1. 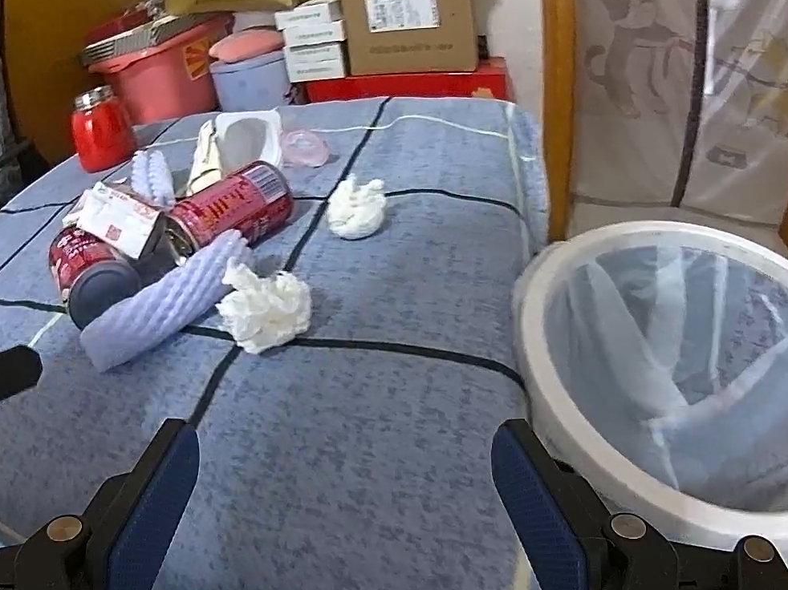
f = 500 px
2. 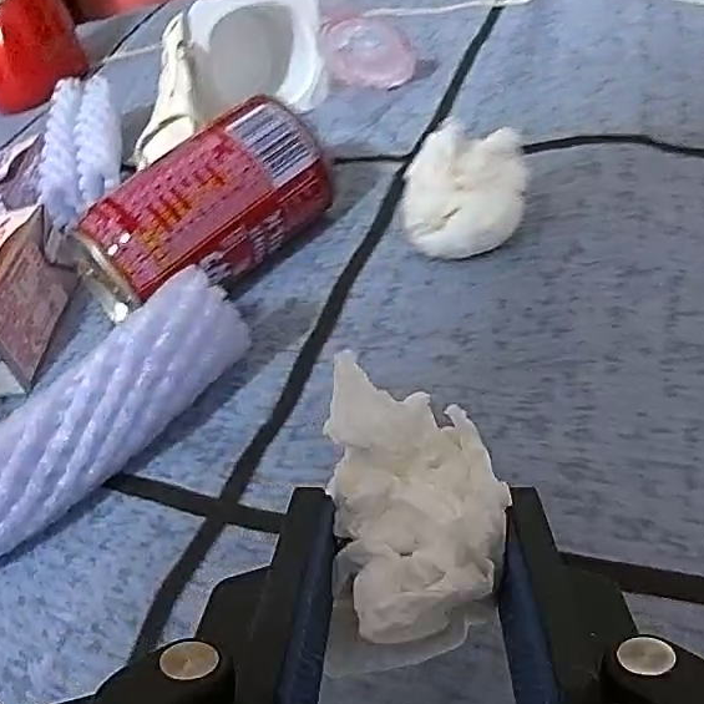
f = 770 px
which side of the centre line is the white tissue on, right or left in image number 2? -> right
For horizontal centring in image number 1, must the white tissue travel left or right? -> right
